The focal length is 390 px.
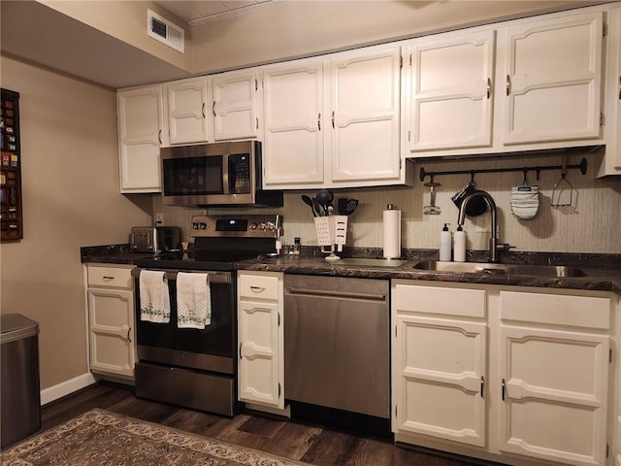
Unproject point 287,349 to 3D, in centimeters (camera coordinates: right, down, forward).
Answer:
(-13, 67, 222)

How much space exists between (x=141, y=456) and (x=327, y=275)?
4.26 feet

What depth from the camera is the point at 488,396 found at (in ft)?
6.00

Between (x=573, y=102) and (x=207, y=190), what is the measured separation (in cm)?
217

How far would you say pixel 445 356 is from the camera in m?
1.89

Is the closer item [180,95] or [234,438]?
[234,438]

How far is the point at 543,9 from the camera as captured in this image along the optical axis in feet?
6.16

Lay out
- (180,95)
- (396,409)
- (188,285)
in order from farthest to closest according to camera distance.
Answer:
(180,95) → (188,285) → (396,409)

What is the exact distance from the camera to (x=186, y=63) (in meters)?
2.63

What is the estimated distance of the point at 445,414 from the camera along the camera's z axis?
1.90 m

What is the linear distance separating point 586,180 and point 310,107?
1.61 metres

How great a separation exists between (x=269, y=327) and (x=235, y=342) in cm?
24

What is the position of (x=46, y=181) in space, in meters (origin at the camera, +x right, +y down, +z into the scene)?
(-1.71, -0.34, 2.51)

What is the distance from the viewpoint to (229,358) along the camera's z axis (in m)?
2.32

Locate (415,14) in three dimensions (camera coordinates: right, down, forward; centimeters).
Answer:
(57, -119, 210)

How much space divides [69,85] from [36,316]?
1558 millimetres

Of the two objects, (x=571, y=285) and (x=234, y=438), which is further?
(x=234, y=438)

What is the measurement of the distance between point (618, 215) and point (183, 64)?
109 inches

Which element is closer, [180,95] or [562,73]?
[562,73]

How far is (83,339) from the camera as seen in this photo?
2779 mm

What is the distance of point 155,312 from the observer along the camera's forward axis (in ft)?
8.11

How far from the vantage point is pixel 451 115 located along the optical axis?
2.09 meters

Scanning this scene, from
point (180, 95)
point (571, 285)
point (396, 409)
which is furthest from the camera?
point (180, 95)
